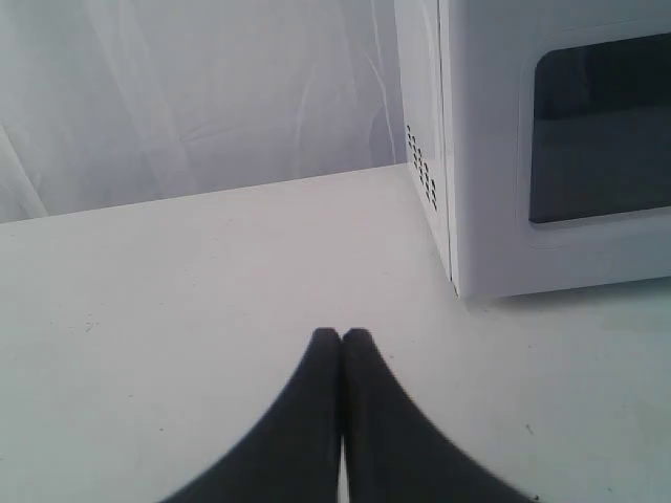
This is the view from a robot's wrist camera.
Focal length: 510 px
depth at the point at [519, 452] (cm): 30.9
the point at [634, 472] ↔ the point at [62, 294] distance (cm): 48.2
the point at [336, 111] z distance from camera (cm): 63.2
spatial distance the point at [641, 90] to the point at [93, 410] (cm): 40.7
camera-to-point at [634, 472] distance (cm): 29.6
